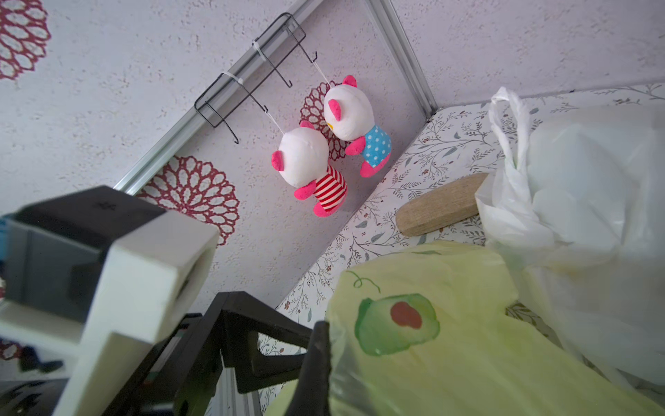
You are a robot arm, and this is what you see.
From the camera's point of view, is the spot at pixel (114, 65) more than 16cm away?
yes

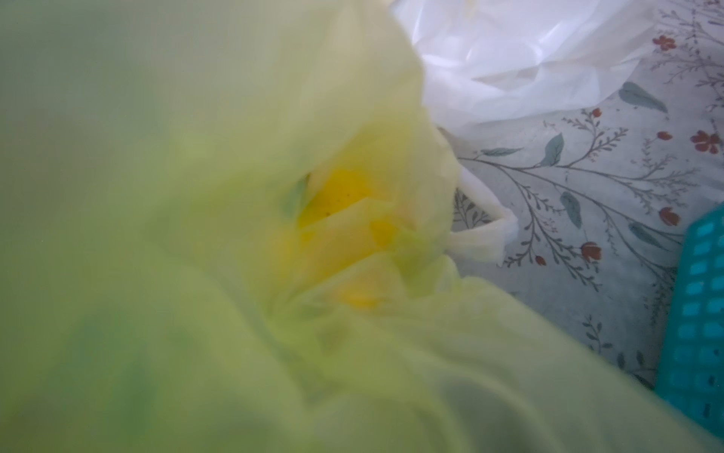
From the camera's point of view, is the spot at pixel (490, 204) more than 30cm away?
no

